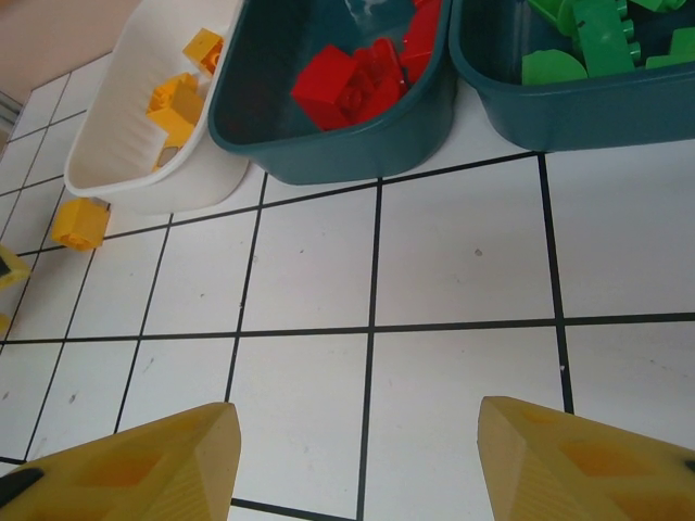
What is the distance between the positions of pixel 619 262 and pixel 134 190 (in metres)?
0.314

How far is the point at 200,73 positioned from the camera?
442mm

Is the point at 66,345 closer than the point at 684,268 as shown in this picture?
No

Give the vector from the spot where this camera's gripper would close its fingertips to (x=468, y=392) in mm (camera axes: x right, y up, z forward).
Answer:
(59, -29, 121)

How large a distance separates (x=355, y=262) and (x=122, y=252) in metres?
0.243

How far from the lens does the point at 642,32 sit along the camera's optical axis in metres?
0.234

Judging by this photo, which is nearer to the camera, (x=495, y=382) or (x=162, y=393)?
(x=495, y=382)

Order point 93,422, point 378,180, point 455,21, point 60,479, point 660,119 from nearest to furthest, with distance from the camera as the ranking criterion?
point 60,479, point 660,119, point 455,21, point 378,180, point 93,422

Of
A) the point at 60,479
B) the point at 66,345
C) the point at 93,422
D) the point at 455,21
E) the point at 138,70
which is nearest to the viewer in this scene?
the point at 60,479

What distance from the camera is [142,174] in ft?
1.359

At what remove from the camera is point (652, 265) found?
0.198 m

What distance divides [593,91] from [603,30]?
0.225 ft

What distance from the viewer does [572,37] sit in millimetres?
245

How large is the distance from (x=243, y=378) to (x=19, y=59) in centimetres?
63.5

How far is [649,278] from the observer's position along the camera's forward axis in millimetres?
197

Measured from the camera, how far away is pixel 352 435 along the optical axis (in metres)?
0.232

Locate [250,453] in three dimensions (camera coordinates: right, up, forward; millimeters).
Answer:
(-58, -113, 256)

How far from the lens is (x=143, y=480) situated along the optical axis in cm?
6.1

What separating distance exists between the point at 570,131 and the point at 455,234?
0.257 feet

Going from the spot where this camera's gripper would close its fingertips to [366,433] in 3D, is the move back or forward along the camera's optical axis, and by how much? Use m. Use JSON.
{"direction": "forward", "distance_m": 0.136}

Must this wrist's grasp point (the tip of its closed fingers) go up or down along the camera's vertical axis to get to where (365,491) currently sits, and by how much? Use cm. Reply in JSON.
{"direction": "down", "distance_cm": 8.1}

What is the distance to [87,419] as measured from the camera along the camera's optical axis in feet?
1.082

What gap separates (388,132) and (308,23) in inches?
8.37

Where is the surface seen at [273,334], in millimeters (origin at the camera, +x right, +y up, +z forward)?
(-48, -46, 281)

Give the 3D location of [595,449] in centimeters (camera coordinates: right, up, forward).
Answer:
(4.1, -3.0, 6.9)

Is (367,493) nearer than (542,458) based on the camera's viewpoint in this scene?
No

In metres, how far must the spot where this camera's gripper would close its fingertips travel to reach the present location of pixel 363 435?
0.148
